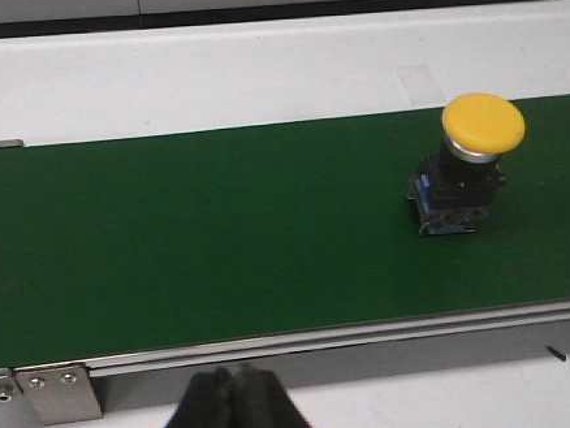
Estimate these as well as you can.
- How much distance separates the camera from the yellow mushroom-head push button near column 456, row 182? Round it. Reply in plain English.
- The camera sees the yellow mushroom-head push button near column 456, row 182 at a depth of 32 cm.
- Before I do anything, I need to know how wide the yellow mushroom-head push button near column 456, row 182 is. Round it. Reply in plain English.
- The yellow mushroom-head push button near column 456, row 182 has a width of 4 cm.
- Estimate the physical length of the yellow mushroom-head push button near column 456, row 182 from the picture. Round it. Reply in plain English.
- End to end, the yellow mushroom-head push button near column 456, row 182 spans about 8 cm.
